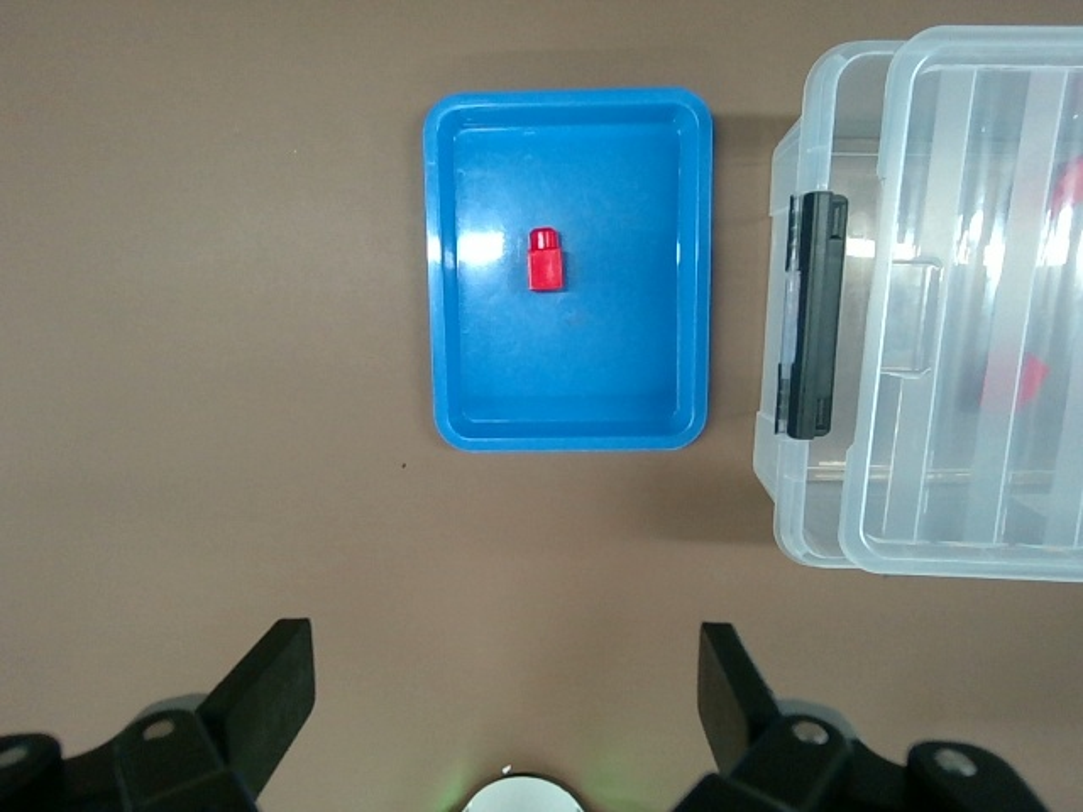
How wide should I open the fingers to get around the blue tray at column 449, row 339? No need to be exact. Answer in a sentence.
It's about 0.27 m across.
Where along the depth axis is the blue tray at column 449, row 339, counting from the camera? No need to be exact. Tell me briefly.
Looks like 0.64 m.
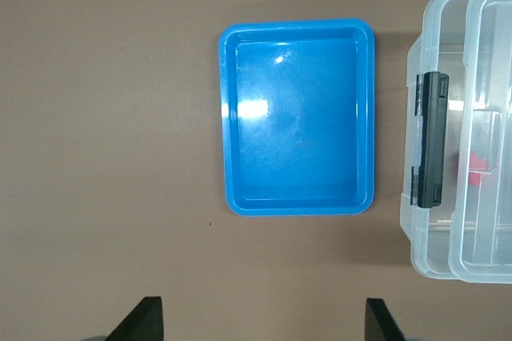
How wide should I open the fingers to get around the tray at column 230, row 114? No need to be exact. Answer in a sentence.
It's about 0.27 m across.
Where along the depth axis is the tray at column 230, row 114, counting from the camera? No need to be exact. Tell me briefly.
Looks like 0.61 m.
